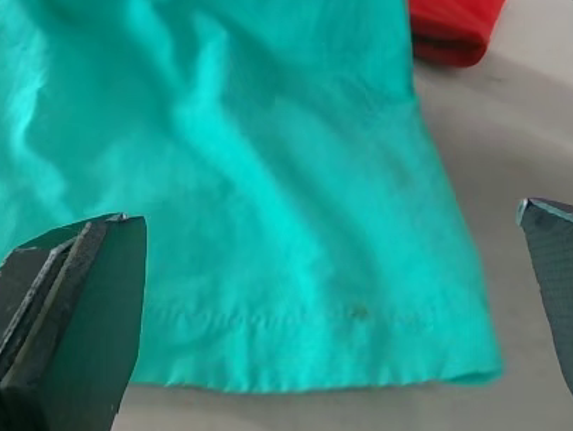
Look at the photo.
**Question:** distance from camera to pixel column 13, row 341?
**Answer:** 0.060 m

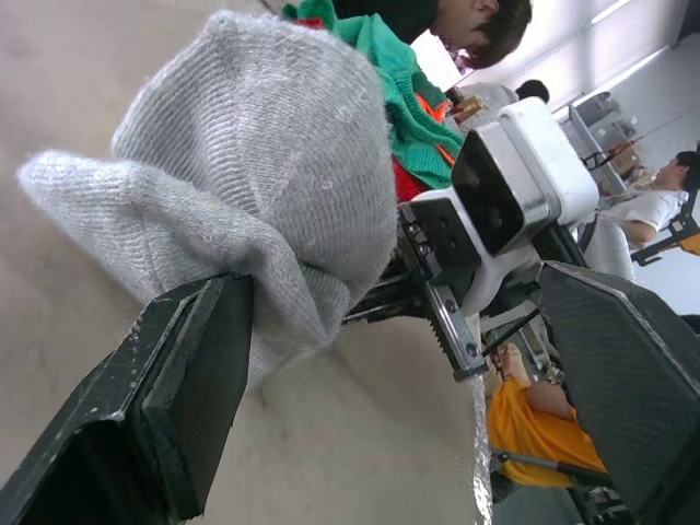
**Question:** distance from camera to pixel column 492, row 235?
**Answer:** 0.173 m

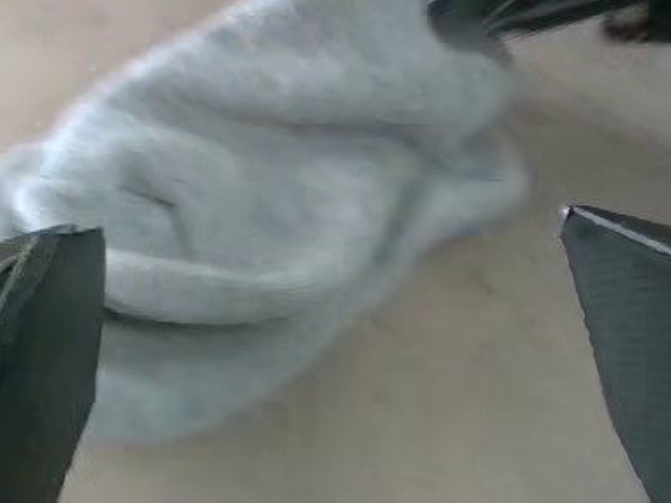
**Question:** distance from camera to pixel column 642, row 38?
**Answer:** 0.215 m

